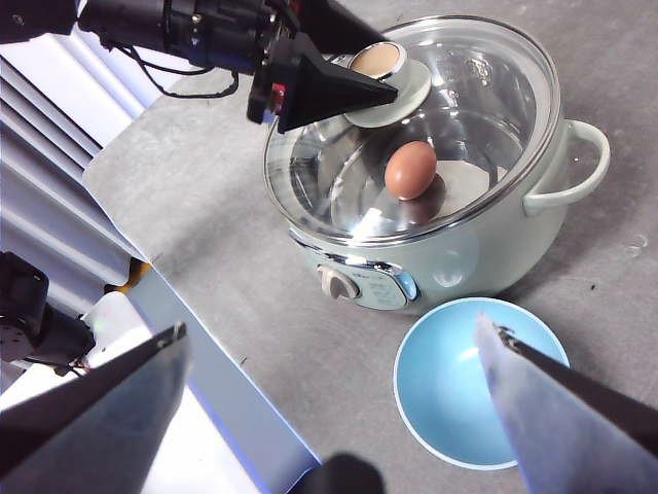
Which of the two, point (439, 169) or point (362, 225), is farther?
point (439, 169)

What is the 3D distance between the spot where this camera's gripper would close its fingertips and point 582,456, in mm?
67

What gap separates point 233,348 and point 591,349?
331mm

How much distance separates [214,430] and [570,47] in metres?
0.559

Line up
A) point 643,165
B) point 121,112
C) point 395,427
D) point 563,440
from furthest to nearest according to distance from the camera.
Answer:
point 121,112
point 643,165
point 395,427
point 563,440

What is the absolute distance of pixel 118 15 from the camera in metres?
0.296

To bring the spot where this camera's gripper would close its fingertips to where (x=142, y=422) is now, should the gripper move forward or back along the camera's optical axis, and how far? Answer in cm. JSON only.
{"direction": "back", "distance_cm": 3.1}

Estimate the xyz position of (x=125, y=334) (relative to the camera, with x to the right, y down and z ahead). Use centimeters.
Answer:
(-25.2, 10.7, 55.6)

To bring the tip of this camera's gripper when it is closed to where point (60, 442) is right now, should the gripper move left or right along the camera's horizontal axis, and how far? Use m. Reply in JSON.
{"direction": "left", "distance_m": 0.046}

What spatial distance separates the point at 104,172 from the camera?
77.2 centimetres

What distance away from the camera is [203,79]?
81.2cm

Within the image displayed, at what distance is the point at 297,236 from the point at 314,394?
0.153 meters

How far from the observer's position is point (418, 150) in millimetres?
413

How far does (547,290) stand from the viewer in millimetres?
394

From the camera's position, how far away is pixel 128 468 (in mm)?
98

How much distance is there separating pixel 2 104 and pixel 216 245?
41.68 inches

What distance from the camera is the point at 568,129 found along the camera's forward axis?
12.82 inches

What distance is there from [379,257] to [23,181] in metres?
1.434

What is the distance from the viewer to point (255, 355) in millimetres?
472

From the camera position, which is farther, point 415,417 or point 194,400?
point 194,400

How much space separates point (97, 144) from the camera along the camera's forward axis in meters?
1.438

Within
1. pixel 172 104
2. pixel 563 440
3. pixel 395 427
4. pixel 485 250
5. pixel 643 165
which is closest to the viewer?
pixel 563 440

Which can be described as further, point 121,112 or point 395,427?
point 121,112

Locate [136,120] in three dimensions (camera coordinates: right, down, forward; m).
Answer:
(-0.356, -0.221, 0.825)

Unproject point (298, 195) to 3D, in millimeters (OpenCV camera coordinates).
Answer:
(-33, -44, 400)

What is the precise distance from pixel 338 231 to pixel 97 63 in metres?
1.309

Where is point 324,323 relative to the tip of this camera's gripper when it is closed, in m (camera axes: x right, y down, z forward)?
(-0.013, 0.052, 0.327)
